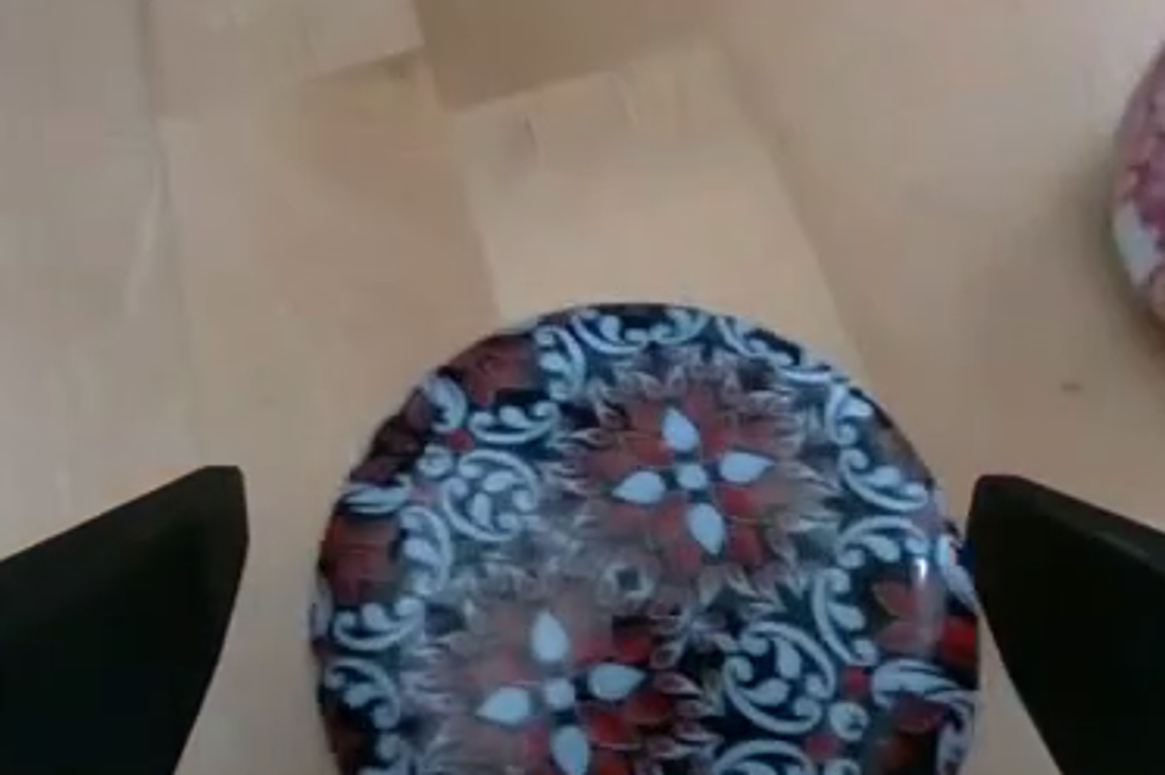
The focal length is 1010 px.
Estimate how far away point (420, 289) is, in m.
0.155
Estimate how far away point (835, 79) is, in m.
0.163
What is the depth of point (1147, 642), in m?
0.080
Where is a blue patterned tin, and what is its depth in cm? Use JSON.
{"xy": [641, 595], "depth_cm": 8.9}
